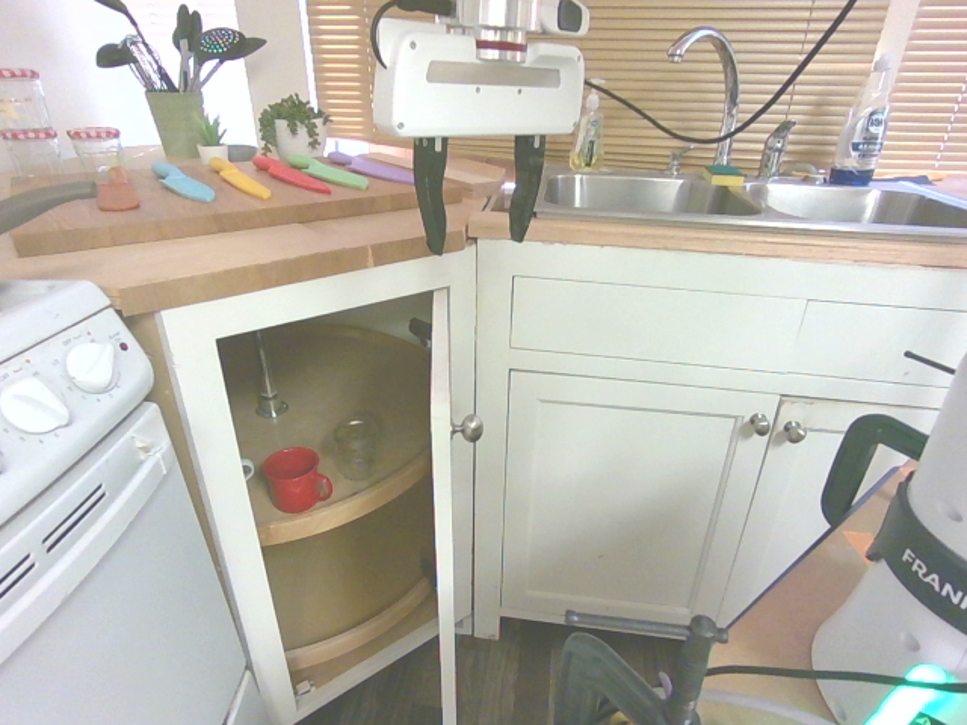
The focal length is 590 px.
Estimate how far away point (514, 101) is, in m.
0.498
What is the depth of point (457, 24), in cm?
44.5
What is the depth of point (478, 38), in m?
0.455
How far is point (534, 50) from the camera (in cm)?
48.6
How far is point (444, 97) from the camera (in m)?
0.458
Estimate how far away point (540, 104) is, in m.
0.515
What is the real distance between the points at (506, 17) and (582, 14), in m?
0.088
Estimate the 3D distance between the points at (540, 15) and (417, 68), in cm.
10.7
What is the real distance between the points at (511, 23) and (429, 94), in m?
0.080
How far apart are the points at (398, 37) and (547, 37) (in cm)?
13.9
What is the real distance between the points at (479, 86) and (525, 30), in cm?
5.2
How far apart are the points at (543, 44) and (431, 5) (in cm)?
9.8
